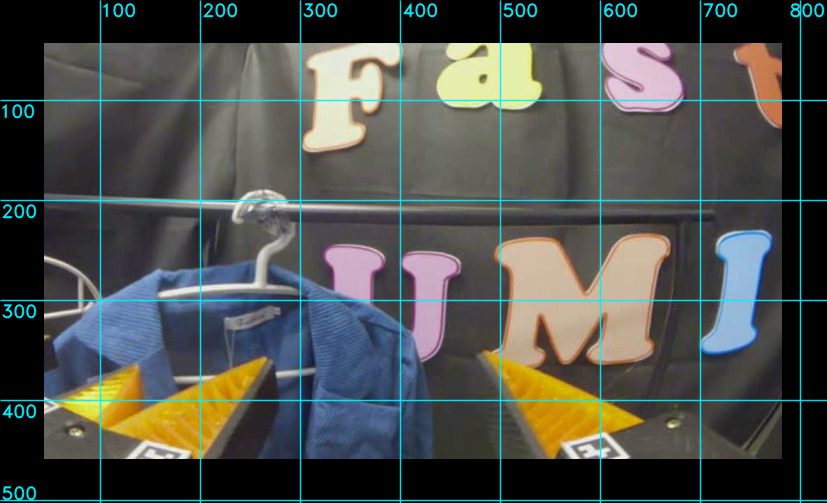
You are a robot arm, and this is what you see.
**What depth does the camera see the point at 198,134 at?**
0.785 m

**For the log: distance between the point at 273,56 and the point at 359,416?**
1.049 m

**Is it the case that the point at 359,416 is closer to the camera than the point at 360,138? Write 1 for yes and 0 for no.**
1

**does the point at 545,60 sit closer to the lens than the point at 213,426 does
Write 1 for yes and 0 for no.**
0

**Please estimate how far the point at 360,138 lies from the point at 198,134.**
0.418 m

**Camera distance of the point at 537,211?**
0.334 m

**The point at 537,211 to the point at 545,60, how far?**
0.599 m

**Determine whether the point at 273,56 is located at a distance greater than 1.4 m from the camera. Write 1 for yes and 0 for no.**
0

